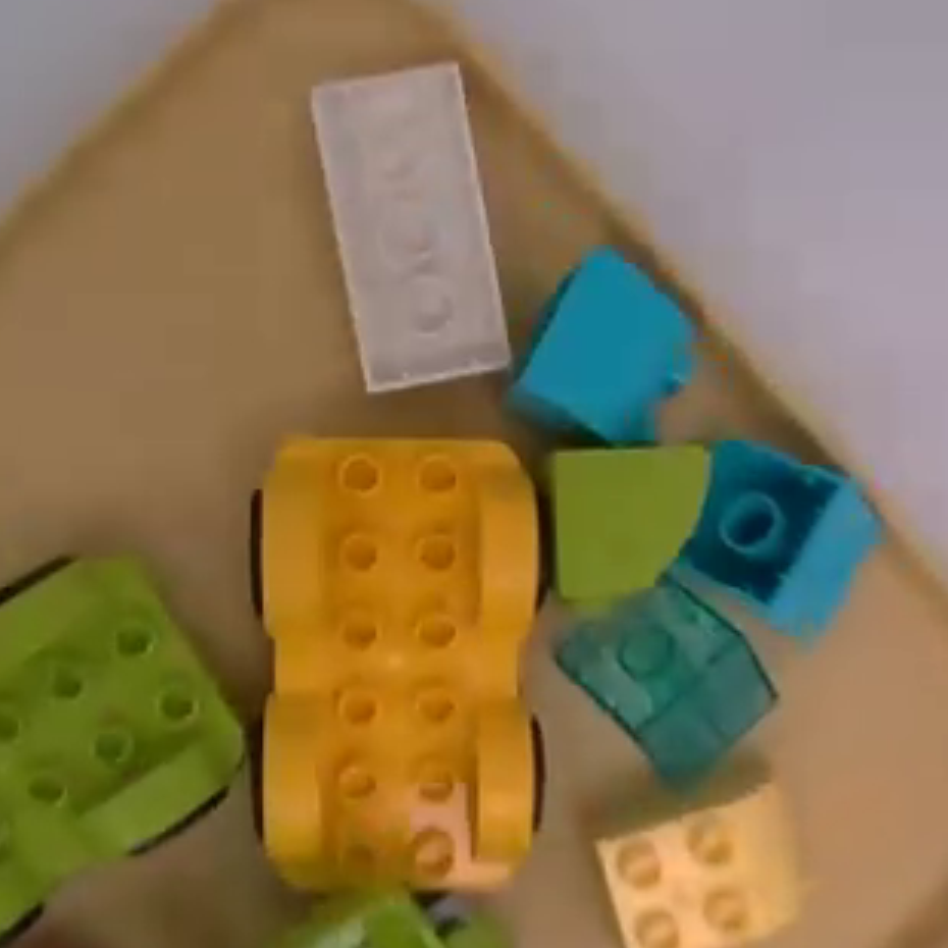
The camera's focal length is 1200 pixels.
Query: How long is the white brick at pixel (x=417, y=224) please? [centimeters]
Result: 6.7 cm
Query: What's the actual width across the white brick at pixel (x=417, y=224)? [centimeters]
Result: 3.3 cm
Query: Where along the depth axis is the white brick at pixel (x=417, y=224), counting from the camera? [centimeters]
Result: 25.9 cm
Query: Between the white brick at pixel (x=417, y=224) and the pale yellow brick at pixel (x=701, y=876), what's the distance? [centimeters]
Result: 15.7 cm
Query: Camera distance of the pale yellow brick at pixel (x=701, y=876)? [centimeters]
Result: 26.9 cm
